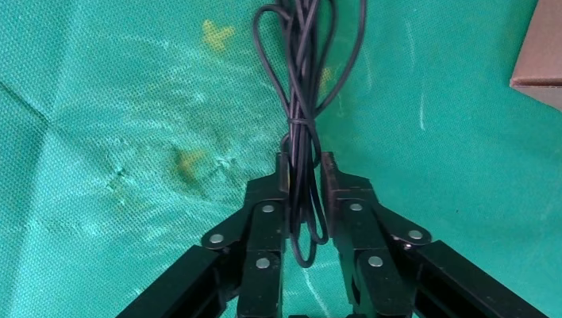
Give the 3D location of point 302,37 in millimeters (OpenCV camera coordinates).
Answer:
(9, -48, 137)

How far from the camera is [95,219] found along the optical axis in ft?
0.515

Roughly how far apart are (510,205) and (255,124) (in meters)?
0.202

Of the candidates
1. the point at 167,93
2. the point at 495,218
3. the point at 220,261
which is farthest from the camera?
the point at 495,218

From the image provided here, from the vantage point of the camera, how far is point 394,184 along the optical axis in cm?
20.8

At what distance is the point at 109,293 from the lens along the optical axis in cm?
16.6

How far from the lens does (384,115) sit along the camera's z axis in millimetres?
195

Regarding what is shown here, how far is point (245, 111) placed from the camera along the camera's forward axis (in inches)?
6.66

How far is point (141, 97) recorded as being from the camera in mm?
152

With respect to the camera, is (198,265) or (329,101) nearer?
(198,265)

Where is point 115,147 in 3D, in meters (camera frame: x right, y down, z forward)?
(-0.073, -0.005, 0.153)

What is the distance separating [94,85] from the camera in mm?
145

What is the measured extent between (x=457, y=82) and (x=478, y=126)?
0.116 feet

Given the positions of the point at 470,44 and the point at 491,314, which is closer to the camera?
the point at 491,314

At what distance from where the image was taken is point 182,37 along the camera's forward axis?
152 mm

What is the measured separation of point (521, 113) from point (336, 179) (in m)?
0.181

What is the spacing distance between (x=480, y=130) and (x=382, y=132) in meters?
0.077

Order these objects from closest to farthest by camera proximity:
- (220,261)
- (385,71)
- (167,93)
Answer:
(220,261) < (167,93) < (385,71)

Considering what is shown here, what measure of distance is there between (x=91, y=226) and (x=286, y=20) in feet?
0.421

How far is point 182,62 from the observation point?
0.506 ft

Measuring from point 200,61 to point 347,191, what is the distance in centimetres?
8.9

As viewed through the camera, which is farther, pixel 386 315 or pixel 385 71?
pixel 385 71

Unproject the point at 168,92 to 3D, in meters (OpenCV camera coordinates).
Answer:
(-0.050, -0.030, 0.155)
